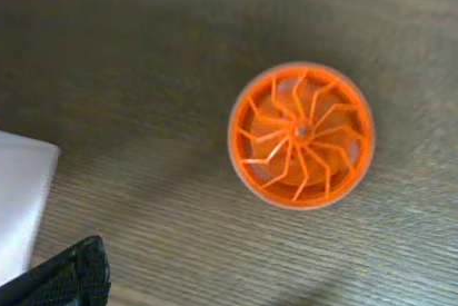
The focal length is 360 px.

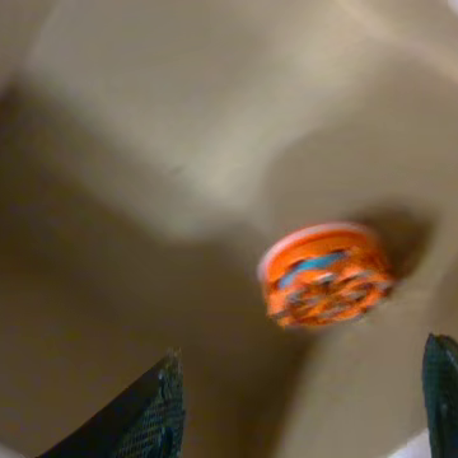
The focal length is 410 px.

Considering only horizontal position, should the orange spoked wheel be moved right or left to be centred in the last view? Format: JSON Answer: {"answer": "left"}
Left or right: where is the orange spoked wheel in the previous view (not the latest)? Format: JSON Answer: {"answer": "right"}
